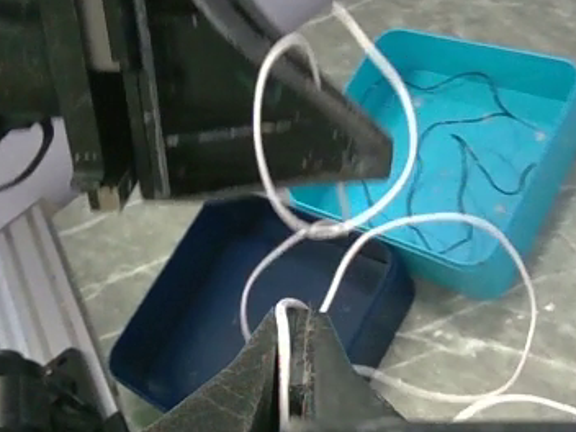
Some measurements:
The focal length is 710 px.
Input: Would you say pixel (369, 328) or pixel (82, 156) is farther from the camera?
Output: I'd go with pixel (369, 328).
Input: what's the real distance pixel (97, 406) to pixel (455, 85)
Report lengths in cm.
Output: Straight line: 41.7 cm.
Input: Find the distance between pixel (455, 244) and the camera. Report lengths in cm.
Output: 54.5 cm or so.
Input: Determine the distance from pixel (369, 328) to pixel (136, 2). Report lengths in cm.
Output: Estimated: 33.9 cm.
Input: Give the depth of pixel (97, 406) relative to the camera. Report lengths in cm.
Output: That's 61.2 cm.
